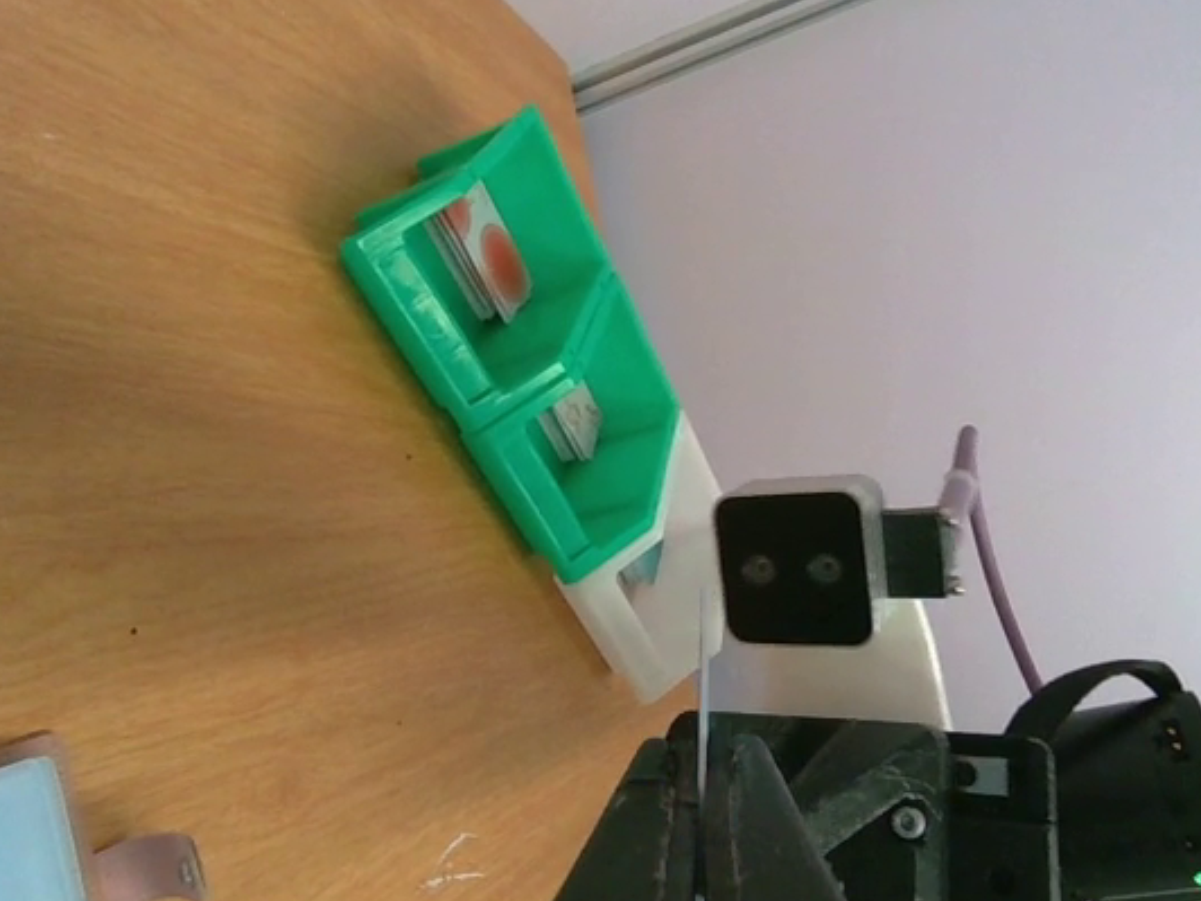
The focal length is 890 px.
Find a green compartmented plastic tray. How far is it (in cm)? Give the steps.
Location: (493, 375)
Edges: (425, 158), (633, 540)
Size in the image = sqrt((633 - 425)^2 + (540 - 158)^2) = 435 px
Real size: about 26.9 cm
Depth = focal length * real size / size in the image = 890 * 26.9 / 435 = 55.0 cm
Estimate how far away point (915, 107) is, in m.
0.777
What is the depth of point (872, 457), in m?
0.777
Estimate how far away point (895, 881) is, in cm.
19.0
